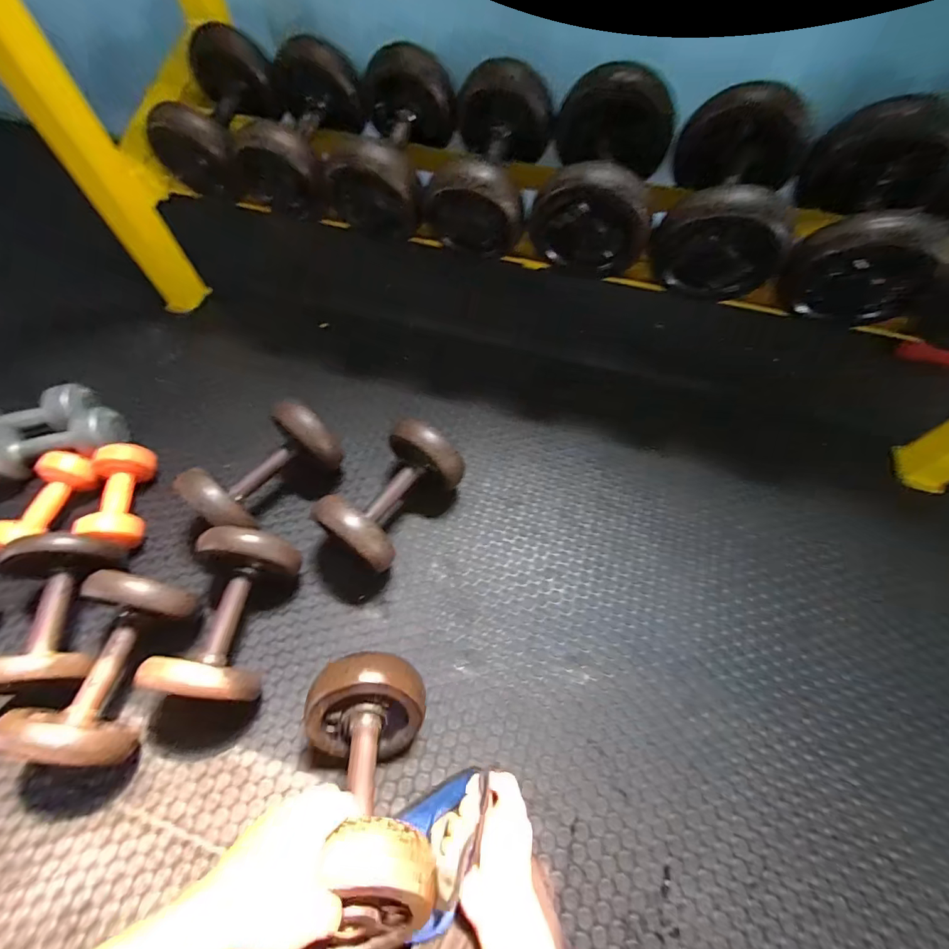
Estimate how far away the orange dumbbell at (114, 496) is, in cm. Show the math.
Edges: (132, 443), (105, 540)
Physical span ~ 16.8 cm
Span in pixels = sqrt((132 - 105)**2 + (540 - 443)**2) = 101 px
Focal length ~ 440 px
Depth = focal length * physical span / span in pixels = 440 * 16.8 / 101 = 73.2 cm
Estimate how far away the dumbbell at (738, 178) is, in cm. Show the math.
Edges: (762, 80), (704, 299)
Physical span ~ 32.2 cm
Span in pixels = sqrt((762 - 704)**2 + (299 - 80)**2) = 227 px
Depth = focal length * physical span / span in pixels = 440 * 32.2 / 227 = 62.4 cm
